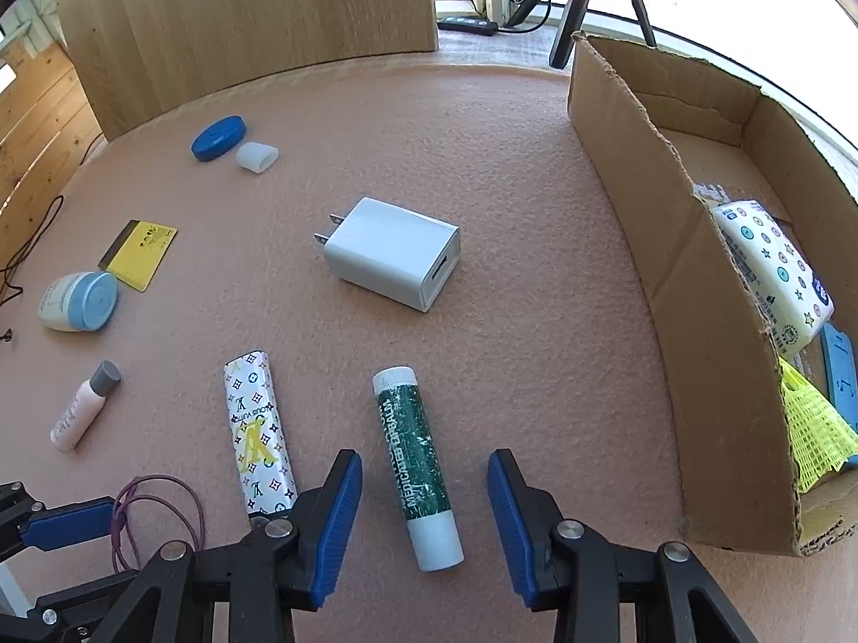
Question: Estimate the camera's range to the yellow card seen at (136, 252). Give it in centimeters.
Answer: 19.5 cm

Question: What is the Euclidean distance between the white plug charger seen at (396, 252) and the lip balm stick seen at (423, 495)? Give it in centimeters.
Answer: 8.6 cm

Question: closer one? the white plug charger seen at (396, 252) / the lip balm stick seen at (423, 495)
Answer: the lip balm stick

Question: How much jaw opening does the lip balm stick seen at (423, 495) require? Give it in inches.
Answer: 0.6 in

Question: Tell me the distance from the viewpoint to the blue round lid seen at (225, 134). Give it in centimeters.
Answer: 21.2 cm

